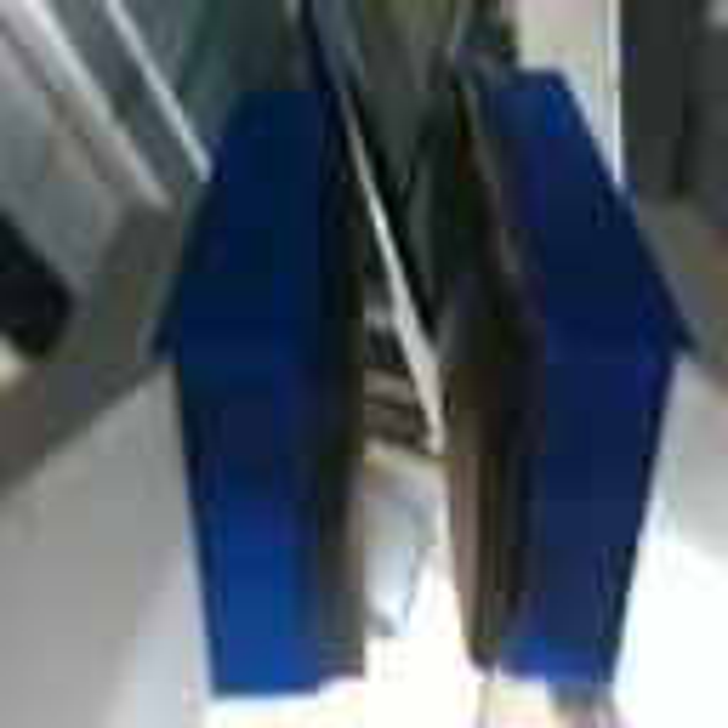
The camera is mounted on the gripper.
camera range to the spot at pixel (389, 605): 17.2 centimeters
